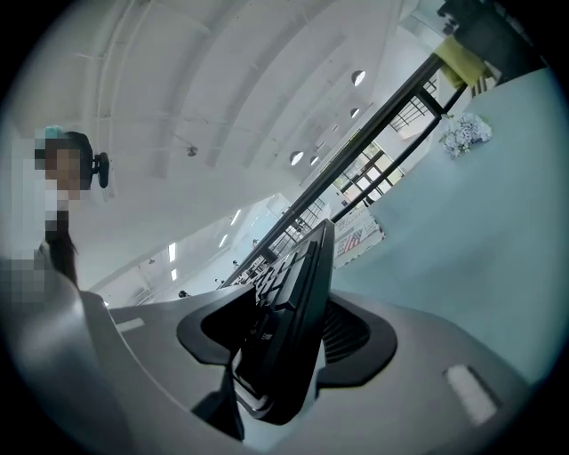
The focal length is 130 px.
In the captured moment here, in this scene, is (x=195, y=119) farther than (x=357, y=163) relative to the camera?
No

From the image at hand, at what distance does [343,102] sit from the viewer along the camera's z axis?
3913 millimetres

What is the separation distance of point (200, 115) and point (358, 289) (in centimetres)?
320.9

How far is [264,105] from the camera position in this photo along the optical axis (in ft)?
8.951

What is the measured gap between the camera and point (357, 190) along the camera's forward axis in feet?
21.053

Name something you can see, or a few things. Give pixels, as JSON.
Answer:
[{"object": "keyboard", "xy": [298, 306]}, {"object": "desk", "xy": [471, 222]}]

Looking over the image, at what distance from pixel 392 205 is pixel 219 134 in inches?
135.47

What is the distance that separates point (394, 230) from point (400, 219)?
0.134 ft

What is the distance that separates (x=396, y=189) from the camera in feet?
1.362

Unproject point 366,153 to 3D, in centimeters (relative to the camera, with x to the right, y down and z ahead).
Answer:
(395.6, -336.4, 550.7)

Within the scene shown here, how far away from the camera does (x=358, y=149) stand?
539mm

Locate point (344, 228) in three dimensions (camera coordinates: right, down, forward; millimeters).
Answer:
(220, 23, 474)

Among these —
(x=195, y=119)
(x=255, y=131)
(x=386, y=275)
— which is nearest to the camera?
(x=386, y=275)

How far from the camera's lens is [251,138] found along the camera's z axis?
3333 millimetres

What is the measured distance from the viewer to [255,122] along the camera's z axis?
9.837ft

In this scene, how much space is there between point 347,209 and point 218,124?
3.152m

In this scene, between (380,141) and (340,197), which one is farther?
(340,197)

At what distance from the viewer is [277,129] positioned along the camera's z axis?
12.163ft
